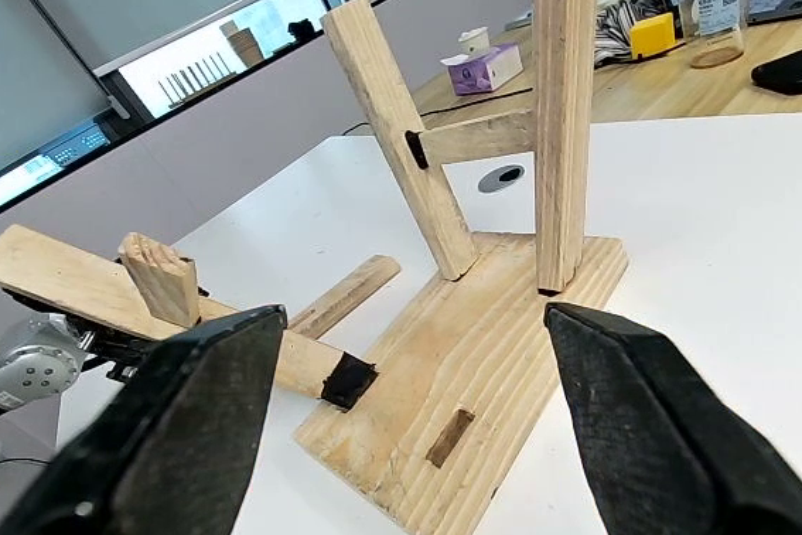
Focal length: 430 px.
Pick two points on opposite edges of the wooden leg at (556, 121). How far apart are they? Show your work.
Actual span ≈ 2.7 cm
Opposite edges: (536, 121), (589, 121)
Apparent span = 589 − 536 = 53 px
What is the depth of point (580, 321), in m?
0.087
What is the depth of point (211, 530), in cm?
6.9
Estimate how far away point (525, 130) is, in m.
0.243
